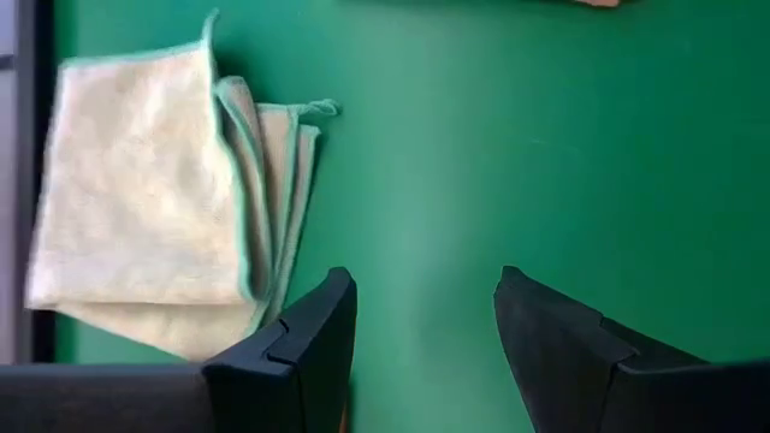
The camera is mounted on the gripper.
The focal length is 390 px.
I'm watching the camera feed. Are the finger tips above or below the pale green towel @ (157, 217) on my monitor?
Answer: below
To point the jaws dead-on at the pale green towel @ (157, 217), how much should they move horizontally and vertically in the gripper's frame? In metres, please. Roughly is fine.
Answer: left 0.17 / down 0.03
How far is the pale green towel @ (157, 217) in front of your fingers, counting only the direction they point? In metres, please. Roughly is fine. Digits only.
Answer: 0.16
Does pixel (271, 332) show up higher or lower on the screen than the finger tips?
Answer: lower
